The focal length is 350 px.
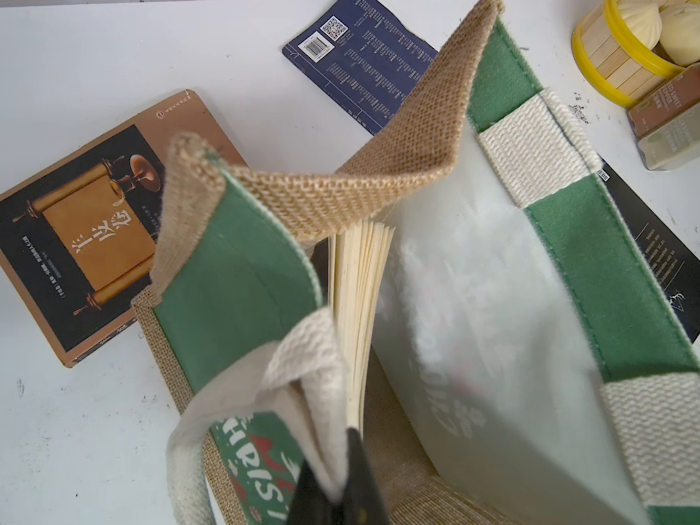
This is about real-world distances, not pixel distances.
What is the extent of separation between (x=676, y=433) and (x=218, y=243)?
0.559ft

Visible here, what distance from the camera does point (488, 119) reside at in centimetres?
16.8

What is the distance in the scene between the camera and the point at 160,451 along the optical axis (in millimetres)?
278

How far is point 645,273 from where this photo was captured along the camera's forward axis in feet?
0.471

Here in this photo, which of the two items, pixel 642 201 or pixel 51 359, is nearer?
pixel 51 359

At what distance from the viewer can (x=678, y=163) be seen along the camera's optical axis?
457mm

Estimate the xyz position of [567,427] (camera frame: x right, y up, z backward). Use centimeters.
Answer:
(9.6, -6.8, -16.6)

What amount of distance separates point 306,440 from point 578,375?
13.8cm

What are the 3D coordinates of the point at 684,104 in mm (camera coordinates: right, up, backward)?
(391, 175, -427)

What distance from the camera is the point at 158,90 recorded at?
359 millimetres

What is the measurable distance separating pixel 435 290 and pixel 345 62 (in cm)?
31.7

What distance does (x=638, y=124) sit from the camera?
0.480 m

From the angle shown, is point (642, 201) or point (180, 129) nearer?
point (180, 129)

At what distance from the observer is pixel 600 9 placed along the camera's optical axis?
475 mm

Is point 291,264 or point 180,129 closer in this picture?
point 291,264

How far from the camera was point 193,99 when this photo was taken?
33.1cm

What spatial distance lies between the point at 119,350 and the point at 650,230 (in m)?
0.563

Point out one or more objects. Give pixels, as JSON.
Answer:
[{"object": "cream-edged book", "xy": [362, 284]}]
